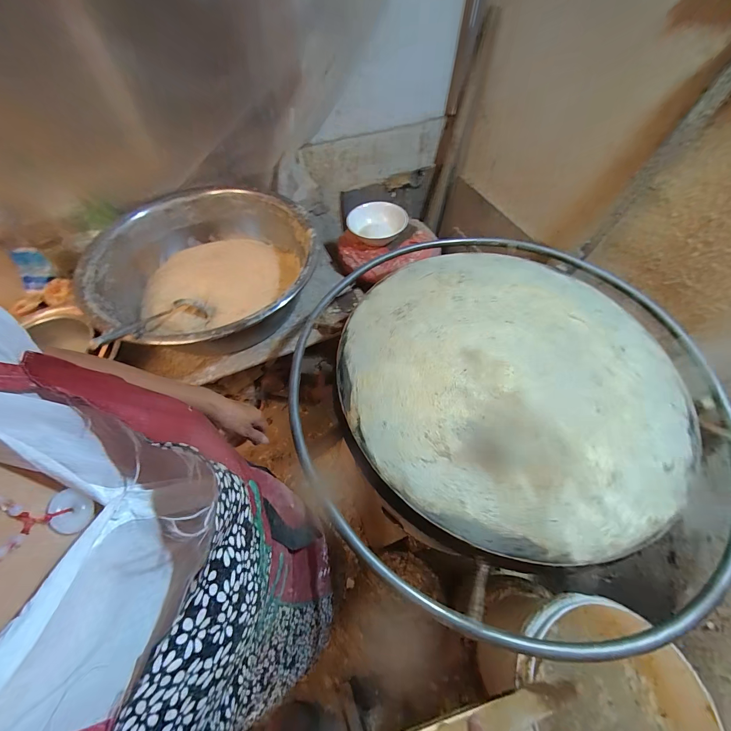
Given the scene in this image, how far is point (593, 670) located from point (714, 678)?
22.1 centimetres

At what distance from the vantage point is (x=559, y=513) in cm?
45.8

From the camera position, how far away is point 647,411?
1.814ft

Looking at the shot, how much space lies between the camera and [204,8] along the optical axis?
0.794m

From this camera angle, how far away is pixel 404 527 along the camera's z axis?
28.04 inches

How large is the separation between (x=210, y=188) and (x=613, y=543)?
4.239ft

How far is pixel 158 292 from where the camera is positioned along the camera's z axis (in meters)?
0.927

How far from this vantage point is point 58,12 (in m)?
0.730

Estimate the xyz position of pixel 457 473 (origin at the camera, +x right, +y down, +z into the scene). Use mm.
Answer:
(144, 167, 486)

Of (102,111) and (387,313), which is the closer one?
(387,313)

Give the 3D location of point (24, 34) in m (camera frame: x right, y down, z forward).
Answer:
(-0.789, -0.766, 0.723)

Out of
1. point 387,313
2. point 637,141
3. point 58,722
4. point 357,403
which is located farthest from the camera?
point 637,141

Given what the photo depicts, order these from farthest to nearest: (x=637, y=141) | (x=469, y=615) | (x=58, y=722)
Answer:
(x=637, y=141) → (x=469, y=615) → (x=58, y=722)

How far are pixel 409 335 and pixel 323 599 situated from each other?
51.4 cm

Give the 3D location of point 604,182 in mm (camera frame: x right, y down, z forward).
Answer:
(638, -489, 833)

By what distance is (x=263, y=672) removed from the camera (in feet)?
1.261

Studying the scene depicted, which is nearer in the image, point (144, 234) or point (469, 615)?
point (469, 615)

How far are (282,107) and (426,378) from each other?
0.949 m

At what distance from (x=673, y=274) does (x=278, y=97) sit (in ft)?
3.768

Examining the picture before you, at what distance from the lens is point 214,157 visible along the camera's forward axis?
0.963 metres

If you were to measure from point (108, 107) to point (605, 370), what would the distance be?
4.542 ft

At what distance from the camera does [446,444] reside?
0.511 metres

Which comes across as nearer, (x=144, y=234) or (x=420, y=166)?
(x=144, y=234)
